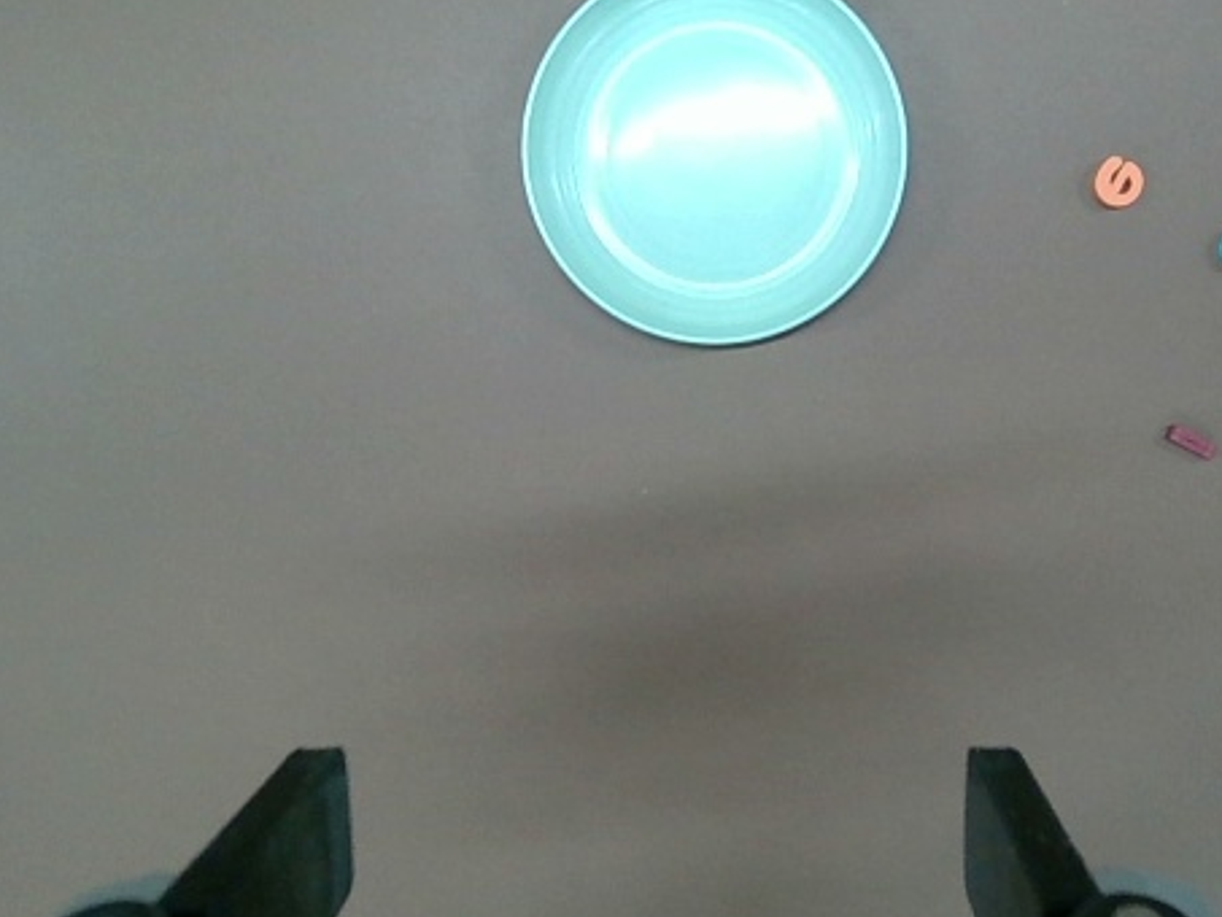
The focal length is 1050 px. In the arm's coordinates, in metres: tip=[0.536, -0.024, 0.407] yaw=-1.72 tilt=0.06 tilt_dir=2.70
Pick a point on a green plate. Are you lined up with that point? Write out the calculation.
Green plate: pixel (718, 149)
Going straight down, the gripper lands at: (720, 381)
Error right in the picture ~ 0.001 m
Error up in the picture ~ 0.124 m
Picture right, in the arm's axes = (cos(yaw), sin(yaw)) = (cos(-1.72), sin(-1.72)) = (-0.149, -0.989)
Picture up, in the arm's axes = (-sin(yaw), cos(yaw)) = (0.989, -0.149)
Move = error right * picture right + error up * picture up = 0.001 * (-0.149, -0.989) + 0.124 * (0.989, -0.149) = (0.122, -0.019) m
Target = tip + move = (0.536, -0.024) + (0.122, -0.019) = (0.658, -0.043) m
Length of the move = sqrt(0.122**2 + (-0.019)**2) = 0.123 m
Lined up (within 0.02 m)? 0.123 >= 0.02, so no
